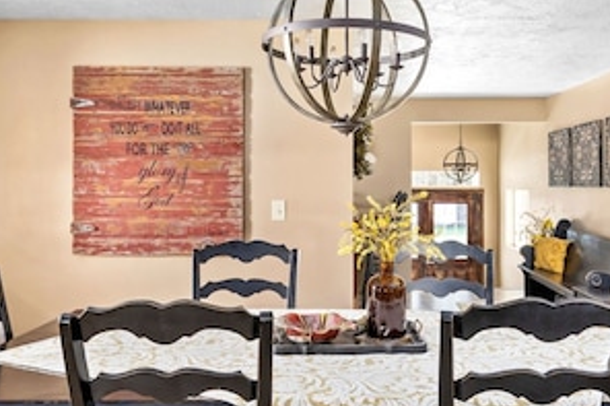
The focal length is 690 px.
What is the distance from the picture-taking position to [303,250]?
408cm

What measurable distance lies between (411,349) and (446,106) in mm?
5997

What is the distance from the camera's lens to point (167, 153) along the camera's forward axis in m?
4.06

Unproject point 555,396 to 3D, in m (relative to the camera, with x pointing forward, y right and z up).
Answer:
(1.50, 0.55, -0.42)

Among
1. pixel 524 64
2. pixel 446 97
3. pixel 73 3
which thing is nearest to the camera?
pixel 73 3

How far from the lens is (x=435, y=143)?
10.7 meters

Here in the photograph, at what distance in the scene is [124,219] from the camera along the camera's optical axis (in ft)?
13.4

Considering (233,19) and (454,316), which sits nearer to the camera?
(454,316)

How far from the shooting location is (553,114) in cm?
749

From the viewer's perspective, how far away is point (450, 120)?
786 cm

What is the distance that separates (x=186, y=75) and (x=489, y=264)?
7.05 ft

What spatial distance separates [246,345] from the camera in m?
2.20

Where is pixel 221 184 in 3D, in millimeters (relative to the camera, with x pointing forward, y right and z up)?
(4062, -478, 112)

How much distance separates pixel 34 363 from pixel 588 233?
5113 millimetres

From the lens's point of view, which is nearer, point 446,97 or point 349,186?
point 349,186

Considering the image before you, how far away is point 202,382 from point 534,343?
1117 millimetres

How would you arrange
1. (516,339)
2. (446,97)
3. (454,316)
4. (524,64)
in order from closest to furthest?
(454,316) < (516,339) < (524,64) < (446,97)

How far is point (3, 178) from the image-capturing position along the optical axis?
4.16m

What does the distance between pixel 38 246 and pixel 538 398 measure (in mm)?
3370

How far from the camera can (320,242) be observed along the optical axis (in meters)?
4.08

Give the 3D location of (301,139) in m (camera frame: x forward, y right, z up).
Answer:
(4.07, -0.01, 0.38)

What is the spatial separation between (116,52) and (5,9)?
0.61 meters

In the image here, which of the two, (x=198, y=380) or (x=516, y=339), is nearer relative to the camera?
(x=198, y=380)
